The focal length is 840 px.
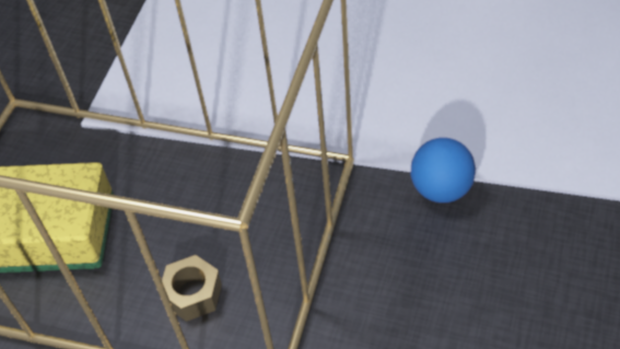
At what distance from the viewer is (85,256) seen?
52.9cm

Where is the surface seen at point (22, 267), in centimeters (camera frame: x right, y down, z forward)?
(-18.0, 5.9, 53.9)

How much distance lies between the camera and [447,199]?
1.756 ft

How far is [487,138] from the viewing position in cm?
58.6

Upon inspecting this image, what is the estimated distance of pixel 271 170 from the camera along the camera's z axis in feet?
1.92

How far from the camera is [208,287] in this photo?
50.7 cm

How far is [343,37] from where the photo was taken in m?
0.49

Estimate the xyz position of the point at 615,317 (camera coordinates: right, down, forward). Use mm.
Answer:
(185, 87, 496)

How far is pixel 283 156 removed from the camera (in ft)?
1.31

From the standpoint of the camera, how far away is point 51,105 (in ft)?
2.05

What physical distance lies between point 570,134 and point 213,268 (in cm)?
26.7
